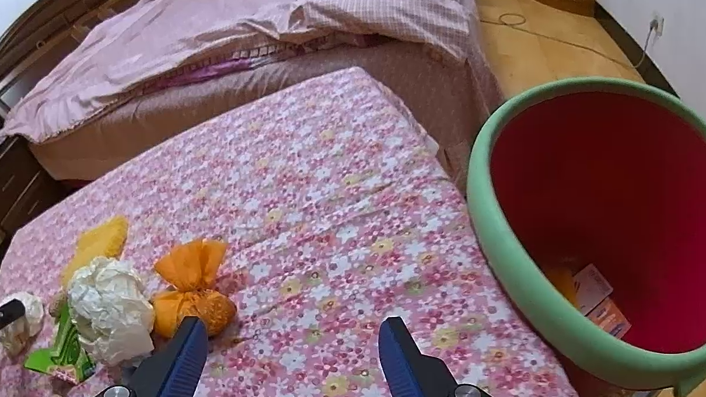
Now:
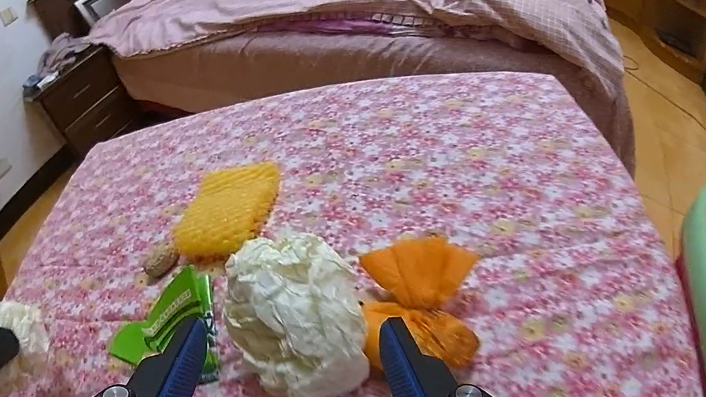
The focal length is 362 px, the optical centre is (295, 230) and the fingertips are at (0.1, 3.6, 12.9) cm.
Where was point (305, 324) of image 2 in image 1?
[98, 309]
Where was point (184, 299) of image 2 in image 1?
[69, 324]
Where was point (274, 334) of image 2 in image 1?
[88, 321]
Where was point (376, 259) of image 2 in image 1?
[162, 264]
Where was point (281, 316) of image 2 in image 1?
[86, 307]
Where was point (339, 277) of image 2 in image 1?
[120, 278]
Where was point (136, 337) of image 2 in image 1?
[44, 358]
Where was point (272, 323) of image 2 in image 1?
[84, 314]
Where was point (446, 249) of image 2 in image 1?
[206, 244]
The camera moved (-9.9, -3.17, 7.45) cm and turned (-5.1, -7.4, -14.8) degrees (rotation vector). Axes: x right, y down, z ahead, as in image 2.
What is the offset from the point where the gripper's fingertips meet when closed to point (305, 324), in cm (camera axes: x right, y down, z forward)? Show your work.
Same point in image 1: (98, 309)
Lens distortion: too large to triangulate
Depth by eye ≈ 12.4 cm
Right of the camera = (x - centre x) * depth / focal length = (305 - 295) * 12.4 / 362 = 0.3 cm
Down from the camera = (y - centre y) * depth / focal length = (324 - 230) * 12.4 / 362 = 3.2 cm
From the fingertips = (right, down, depth) - fingertips = (0.3, 3.2, 12.4) - (0.1, 3.6, 12.9) = (0.2, -0.4, -0.5) cm
Between the fingers? yes
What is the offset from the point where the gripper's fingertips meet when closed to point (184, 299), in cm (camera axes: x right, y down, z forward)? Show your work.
Same point in image 1: (69, 324)
Lens distortion: too large to triangulate
Depth by eye ≈ 19.9 cm
Right of the camera ≈ -6.4 cm
Down from the camera ≈ 4.0 cm
From the fingertips = (right, down, depth) - fingertips = (-6.4, 4.0, 19.9) - (0.1, 3.6, 12.9) = (-6.5, 0.4, 7.0) cm
Between the fingers? no
